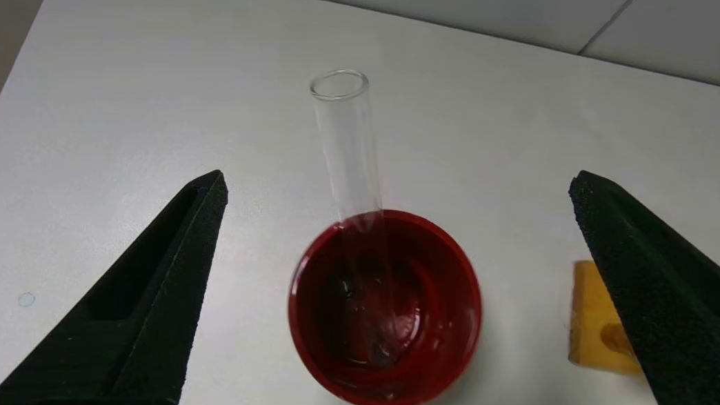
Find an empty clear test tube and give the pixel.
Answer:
(348,155)

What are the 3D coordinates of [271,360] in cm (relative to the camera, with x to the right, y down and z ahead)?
(-5.2, 9.3, 26.3)

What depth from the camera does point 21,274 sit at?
0.873 ft

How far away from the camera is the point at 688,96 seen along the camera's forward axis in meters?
0.333

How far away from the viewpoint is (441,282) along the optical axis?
225 mm

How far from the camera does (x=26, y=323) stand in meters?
0.259

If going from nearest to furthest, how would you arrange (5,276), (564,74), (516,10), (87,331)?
(87,331), (5,276), (516,10), (564,74)

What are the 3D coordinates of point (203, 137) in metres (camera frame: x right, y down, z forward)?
(-0.105, -0.044, 0.298)

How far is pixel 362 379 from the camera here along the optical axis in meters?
0.226

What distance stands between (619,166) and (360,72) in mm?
197

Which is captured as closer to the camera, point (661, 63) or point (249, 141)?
point (249, 141)

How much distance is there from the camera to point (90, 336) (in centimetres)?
7.1

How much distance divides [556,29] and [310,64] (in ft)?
0.589

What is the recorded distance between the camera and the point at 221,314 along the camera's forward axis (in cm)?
26.8

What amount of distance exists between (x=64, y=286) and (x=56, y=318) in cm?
1.8

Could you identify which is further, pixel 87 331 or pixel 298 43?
pixel 298 43

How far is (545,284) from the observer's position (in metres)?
0.288

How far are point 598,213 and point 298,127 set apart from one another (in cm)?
23.0
